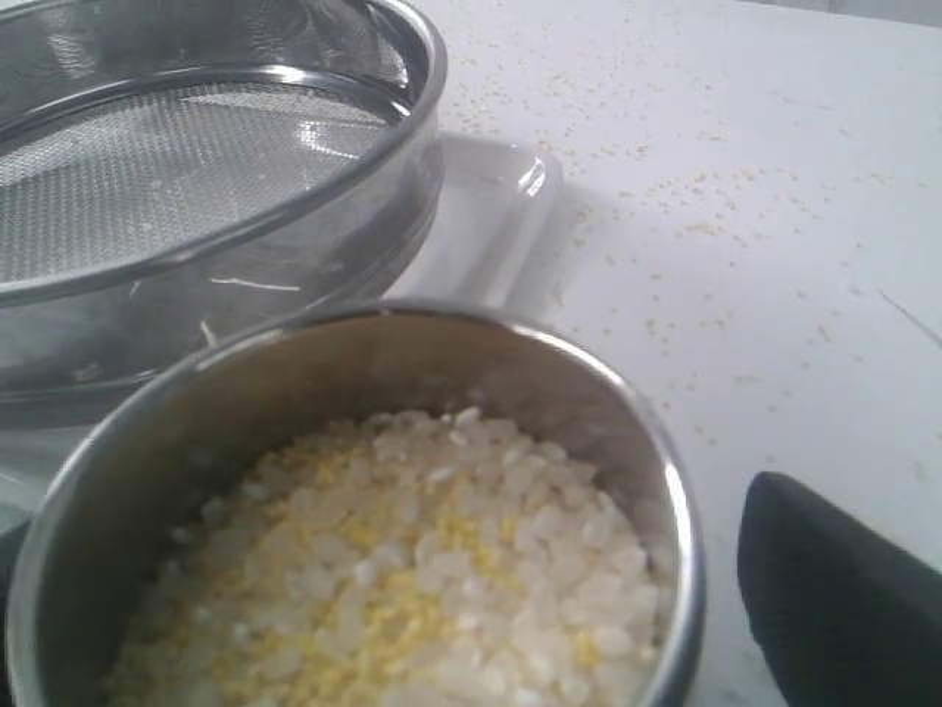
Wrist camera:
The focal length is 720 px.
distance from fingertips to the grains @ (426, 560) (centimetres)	3.2
